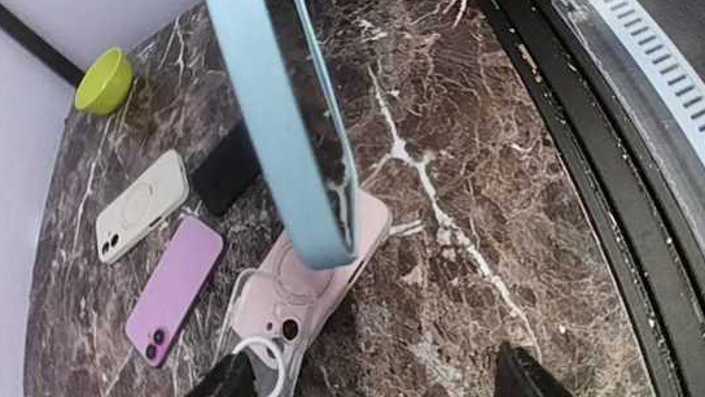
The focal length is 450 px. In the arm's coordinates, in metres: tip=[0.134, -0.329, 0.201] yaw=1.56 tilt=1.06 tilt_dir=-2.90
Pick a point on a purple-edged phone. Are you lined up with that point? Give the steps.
Purple-edged phone: pixel (187, 264)
Going straight down, the gripper lands at: (497, 383)
Offset right in the image ≈ -0.268 m
Offset up in the image ≈ 0.109 m
Image right, in the arm's axes = (cos(yaw), sin(yaw)) = (cos(1.56), sin(1.56)) = (0.011, 1.000)
Image up, in the arm's axes = (-sin(yaw), cos(yaw)) = (-1.000, 0.011)
Move = offset right × image right + offset up × image up = -0.268 × (0.011, 1.000) + 0.109 × (-1.000, 0.011) = (-0.112, -0.267) m
Target = tip + move = (0.134, -0.329) + (-0.112, -0.267) = (0.022, -0.596) m
Length of the move = √((-0.112)² + (-0.267)²) = 0.290 m
Lined up (within 0.02 m)? 0.290 ≥ 0.02, so no
